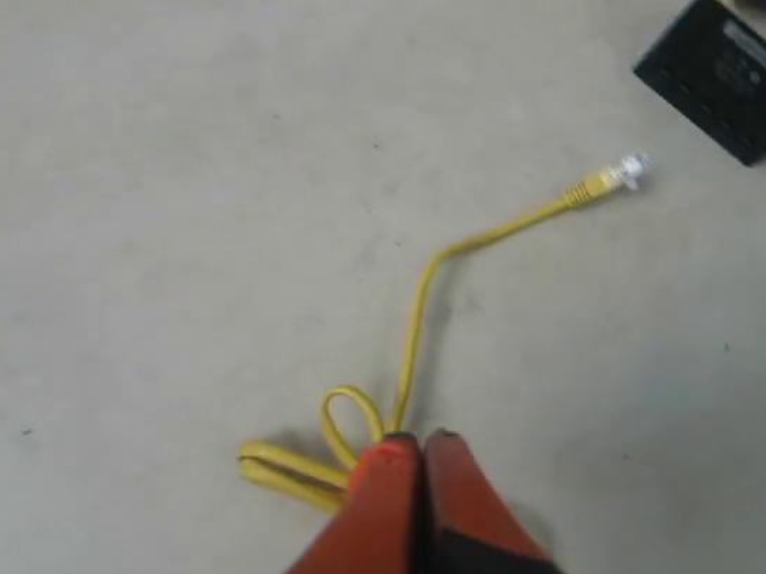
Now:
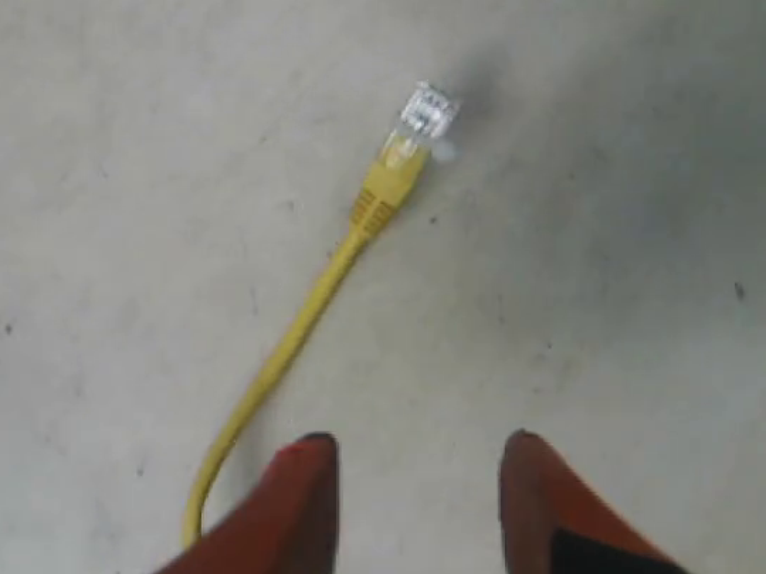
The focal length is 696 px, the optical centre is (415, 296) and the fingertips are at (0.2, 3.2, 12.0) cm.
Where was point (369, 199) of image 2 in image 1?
[581, 187]
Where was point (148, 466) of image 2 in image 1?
[403, 243]
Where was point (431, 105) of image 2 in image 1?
[636, 160]
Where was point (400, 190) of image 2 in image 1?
[601, 191]
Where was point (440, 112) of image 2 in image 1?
[640, 165]
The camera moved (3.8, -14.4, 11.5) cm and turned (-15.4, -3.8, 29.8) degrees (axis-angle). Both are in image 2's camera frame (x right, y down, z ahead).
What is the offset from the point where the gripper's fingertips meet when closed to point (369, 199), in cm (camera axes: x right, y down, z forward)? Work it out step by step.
In image 1: (581, 187)
Lens distortion: small
With the camera's turn undone = (581, 187) rotated by (15.4, 3.8, -29.8) degrees = (511, -105)
Parallax in y = -105 − 199 = -304 px
Pixels from centre = -105 − 296 = -401 px
Depth = (focal length × move down − pixels from centre × move ahead) / parallax = (696 × (-14.4) − (-401) × 11.5) / (-304) = (-10022.4 − (-4611.5)) / (-304) = -5410.9 / (-304) = 17.8 cm
Right of the camera = (x − centre x) × depth / focal length = (369 − 415) × 17.8 / 696 = -1.2 cm
Down from the camera = (y − centre y) × depth / focal length = (199 − 296) × 17.8 / 696 = -2.5 cm
From the fingertips = (right, down, depth) − fingertips = (-1.2, -2.5, 17.8) − (0.2, 3.2, 12.0) = (-1.4, -5.7, 5.8) cm
If I closed now, would that point be between the fingertips? no
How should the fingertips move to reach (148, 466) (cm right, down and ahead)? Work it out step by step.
In image 1: (403, 243)
Lens distortion: small
With the camera's turn undone = (403, 243) rotated by (15.4, 3.8, -29.8) degrees = (372, 57)
Parallax in y = 57 − 466 = -409 px
Pixels from centre = 57 − 296 = -239 px
Depth = (focal length × move down − pixels from centre × move ahead) / parallax = (696 × (-14.4) − (-239) × 11.5) / (-409) = (-10022.4 − (-2748.5)) / (-409) = -7273.9 / (-409) = 17.8 cm
Right of the camera = (x − centre x) × depth / focal length = (148 − 415) × 17.8 / 696 = -6.8 cm
Down from the camera = (y − centre y) × depth / focal length = (466 − 296) × 17.8 / 696 = 4.3 cm
From the fingertips = (right, down, depth) − fingertips = (-6.8, 4.3, 17.8) − (0.2, 3.2, 12.0) = (-7.0, 1.1, 5.8) cm
If I closed now, would that point be between the fingertips? no
